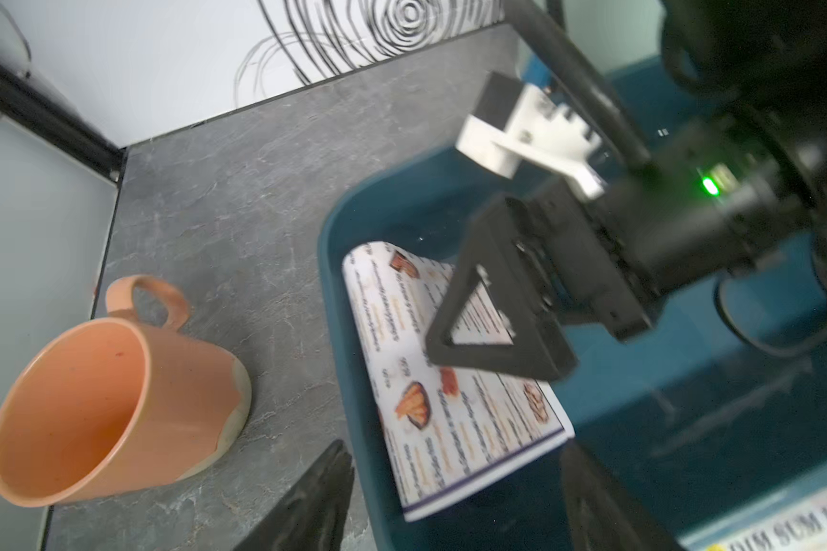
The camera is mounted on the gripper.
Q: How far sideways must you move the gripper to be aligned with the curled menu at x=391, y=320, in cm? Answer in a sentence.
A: It comes to 3.7 centimeters left.
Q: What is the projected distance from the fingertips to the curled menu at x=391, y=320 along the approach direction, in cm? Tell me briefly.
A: Something like 8.8 centimeters.
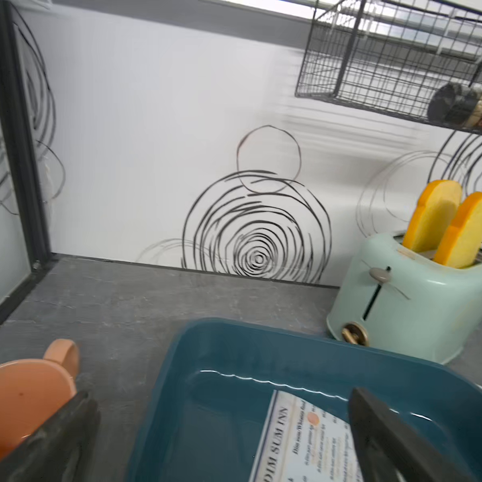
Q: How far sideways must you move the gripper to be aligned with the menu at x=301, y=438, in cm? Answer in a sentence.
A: It comes to 8.4 centimeters right.
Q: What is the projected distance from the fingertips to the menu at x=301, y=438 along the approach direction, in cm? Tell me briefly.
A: Something like 10.4 centimeters.
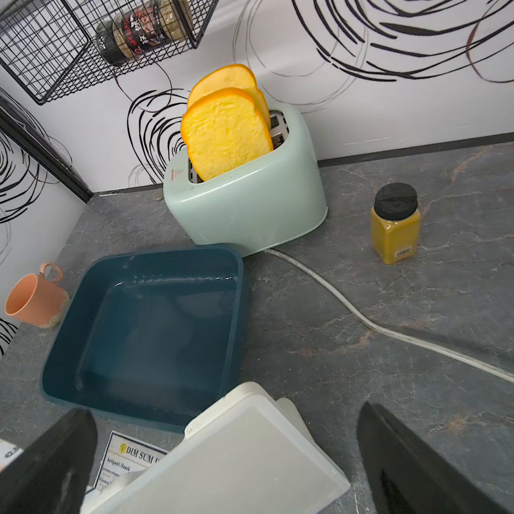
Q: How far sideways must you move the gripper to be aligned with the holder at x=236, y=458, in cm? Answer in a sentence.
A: It comes to 0.7 centimeters right.
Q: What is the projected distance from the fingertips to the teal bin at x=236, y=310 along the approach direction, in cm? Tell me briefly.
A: Something like 25.2 centimeters.
